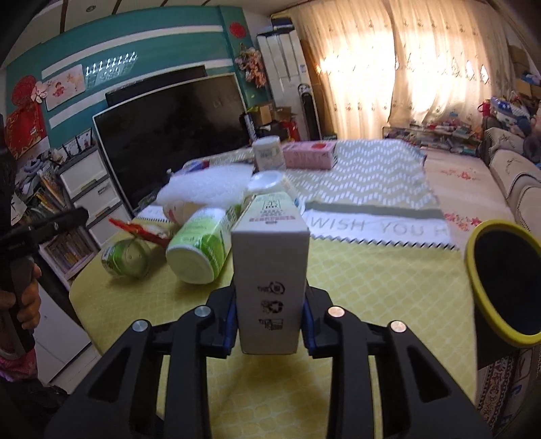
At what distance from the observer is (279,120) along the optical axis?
2.165 metres

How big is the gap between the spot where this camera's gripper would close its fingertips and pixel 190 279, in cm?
10.3

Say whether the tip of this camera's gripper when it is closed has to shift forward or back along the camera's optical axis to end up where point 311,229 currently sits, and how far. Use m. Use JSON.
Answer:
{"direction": "forward", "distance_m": 0.113}

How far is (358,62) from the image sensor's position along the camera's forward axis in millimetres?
1854

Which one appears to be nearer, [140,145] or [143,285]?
[143,285]

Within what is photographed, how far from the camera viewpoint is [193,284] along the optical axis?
0.211 meters

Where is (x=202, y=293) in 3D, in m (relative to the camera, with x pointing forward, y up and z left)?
(0.197, -0.074, 0.068)

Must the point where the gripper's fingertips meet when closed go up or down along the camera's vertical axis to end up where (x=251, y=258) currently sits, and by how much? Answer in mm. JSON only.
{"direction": "up", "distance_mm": 23}

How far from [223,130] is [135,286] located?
192.9 centimetres

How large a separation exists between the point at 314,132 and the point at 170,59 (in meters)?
1.836

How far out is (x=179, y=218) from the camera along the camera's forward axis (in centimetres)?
27.9

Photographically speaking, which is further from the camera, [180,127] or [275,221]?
[180,127]

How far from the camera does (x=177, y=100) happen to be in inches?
56.01

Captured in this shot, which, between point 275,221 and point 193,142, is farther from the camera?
point 193,142

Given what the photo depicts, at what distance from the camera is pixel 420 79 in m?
1.512

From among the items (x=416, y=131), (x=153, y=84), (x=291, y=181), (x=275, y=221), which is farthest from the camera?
(x=416, y=131)

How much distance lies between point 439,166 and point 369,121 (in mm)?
1280

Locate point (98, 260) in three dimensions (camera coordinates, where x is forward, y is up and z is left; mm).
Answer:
(310, -78, 344)

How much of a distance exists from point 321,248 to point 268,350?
14.0cm

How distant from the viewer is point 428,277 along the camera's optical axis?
142mm

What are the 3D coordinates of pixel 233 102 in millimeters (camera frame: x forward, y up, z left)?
(1844, 1210, 363)

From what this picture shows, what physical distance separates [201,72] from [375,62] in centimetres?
202.6

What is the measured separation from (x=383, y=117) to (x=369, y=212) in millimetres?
2669

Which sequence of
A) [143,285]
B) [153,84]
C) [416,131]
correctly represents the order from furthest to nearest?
[416,131] → [153,84] → [143,285]

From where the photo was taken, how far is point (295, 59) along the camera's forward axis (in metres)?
1.964

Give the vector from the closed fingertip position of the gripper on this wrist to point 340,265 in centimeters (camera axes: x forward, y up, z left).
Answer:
(5.8, -0.5, -6.7)

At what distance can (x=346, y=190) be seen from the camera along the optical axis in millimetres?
297
